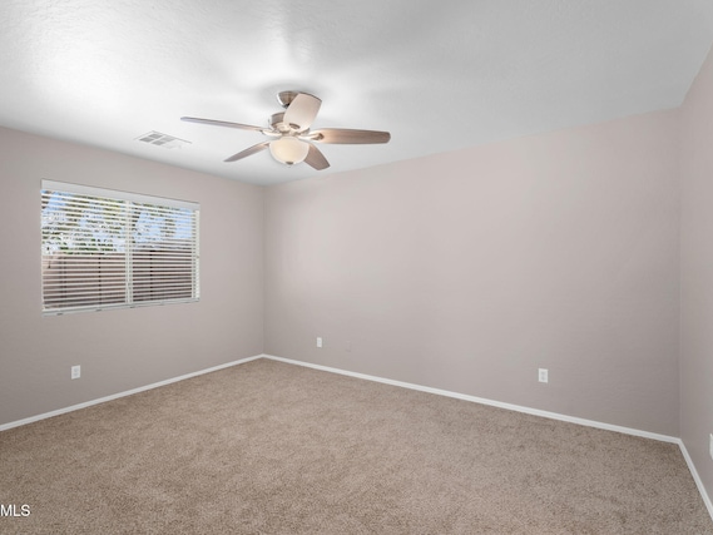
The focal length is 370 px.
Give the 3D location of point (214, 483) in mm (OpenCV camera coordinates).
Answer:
(-844, 1279, 2170)

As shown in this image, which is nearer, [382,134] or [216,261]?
[382,134]

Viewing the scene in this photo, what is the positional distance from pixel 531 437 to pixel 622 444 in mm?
592

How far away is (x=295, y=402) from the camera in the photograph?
349 cm

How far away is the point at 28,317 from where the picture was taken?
9.80 feet

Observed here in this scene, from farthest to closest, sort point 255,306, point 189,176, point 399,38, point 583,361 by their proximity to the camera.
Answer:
point 255,306 > point 189,176 > point 583,361 > point 399,38

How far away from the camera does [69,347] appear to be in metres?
3.24

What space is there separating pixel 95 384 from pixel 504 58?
419 cm

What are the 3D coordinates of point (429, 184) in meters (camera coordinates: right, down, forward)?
(0.74, -0.85, 3.85)

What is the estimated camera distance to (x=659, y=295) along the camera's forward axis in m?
2.81

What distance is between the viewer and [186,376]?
4.20m

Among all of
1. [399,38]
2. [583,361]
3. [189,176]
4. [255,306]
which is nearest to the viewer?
[399,38]

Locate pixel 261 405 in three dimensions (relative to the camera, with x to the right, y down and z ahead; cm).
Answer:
(-89, 128, 341)

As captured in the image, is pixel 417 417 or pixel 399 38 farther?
pixel 417 417

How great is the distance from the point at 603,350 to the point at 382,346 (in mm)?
2026

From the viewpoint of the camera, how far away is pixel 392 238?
13.4ft

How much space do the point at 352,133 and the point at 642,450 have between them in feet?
9.57

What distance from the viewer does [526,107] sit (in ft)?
8.89

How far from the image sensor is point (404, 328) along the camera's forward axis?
4020 mm

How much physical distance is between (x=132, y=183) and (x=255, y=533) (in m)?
3.41

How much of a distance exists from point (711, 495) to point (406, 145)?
3097 millimetres

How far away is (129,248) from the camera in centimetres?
374

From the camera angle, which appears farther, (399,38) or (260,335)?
(260,335)
